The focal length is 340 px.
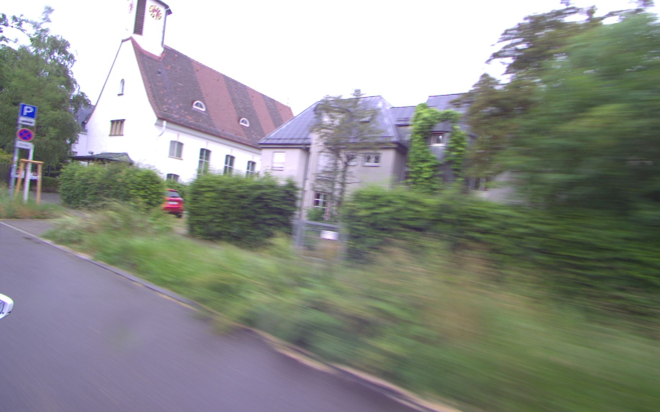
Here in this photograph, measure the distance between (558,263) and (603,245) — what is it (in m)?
0.71

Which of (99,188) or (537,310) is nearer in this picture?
(537,310)

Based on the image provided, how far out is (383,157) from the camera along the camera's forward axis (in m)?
19.8

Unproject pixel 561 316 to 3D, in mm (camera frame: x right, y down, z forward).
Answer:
(4014, 1699, 5917)

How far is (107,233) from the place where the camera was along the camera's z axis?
310 inches

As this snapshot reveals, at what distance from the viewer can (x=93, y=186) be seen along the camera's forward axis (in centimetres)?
1645

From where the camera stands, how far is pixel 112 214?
337 inches

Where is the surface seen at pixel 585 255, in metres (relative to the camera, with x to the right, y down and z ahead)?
(4.26, 0.66, 5.69)

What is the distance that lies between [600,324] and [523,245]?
5.53 feet

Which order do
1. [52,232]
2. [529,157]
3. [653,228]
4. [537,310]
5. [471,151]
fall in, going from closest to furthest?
[653,228] < [537,310] < [529,157] < [52,232] < [471,151]

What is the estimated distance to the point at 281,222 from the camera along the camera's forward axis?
10.1 metres

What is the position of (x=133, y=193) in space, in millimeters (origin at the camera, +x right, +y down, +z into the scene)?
(-8298, -891, 14255)

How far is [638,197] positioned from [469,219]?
2.63m

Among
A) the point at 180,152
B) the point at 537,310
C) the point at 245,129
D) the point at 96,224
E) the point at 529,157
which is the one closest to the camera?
the point at 537,310

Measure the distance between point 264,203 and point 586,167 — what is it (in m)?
7.78

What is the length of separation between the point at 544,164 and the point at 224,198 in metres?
8.82

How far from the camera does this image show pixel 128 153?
88.8 ft

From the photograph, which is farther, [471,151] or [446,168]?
[446,168]

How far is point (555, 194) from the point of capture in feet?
20.8

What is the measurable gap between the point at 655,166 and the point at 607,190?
134 cm

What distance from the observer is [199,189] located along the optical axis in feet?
37.6

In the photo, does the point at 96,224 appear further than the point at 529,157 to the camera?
Yes

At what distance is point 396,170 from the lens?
65.4 feet
